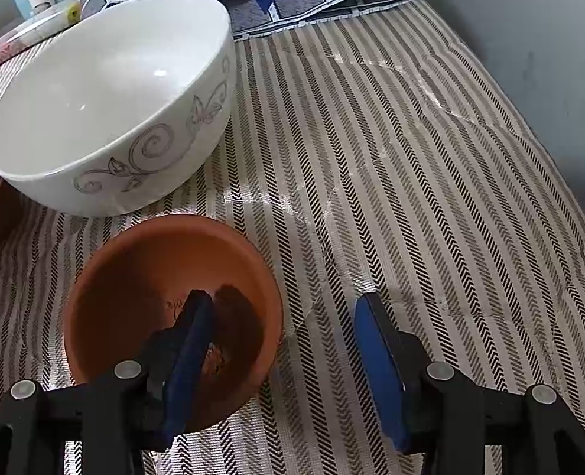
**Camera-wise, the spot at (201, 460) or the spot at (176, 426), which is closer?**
spot at (176, 426)

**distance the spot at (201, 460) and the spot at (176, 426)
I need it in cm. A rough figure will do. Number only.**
5

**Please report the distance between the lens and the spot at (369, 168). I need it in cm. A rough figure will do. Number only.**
15

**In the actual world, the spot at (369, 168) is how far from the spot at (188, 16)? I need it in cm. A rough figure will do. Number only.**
11

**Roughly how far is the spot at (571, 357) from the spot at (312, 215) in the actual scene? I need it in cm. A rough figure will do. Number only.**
12

